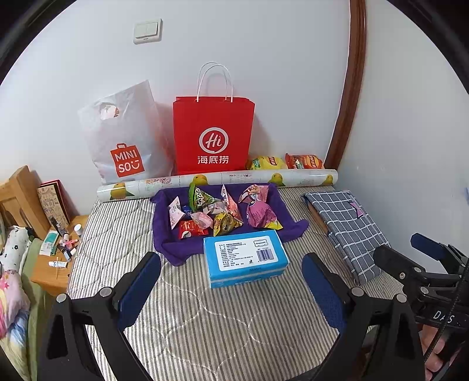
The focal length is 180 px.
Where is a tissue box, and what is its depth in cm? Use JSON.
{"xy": [248, 257], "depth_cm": 32.5}
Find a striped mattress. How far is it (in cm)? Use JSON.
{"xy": [267, 328], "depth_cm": 27.0}
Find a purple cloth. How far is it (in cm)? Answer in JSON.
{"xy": [176, 250], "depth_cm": 35.1}
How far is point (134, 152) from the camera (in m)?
0.428
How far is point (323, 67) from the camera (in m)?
0.488
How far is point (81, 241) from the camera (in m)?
0.353
